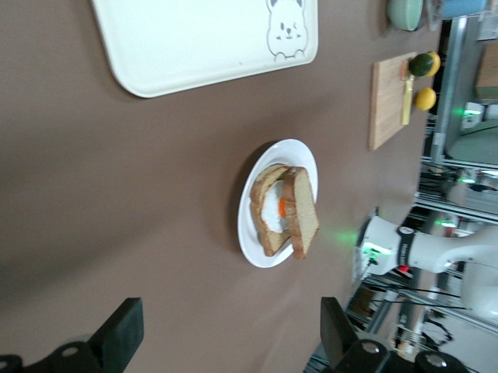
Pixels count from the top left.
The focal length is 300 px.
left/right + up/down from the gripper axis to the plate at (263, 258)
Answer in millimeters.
Move the gripper 30 millimeters to the right and 85 millimeters down.
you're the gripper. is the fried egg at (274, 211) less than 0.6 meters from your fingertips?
yep
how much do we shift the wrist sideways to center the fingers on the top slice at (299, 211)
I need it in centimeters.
Probably 8.9 centimeters to the right.
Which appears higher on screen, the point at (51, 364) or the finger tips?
The finger tips are higher in the photo.
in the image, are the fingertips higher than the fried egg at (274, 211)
Nope.
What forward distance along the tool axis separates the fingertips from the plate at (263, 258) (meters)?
About 0.345 meters, forward only.
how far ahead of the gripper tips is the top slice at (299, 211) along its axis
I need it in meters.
0.332 meters ahead.
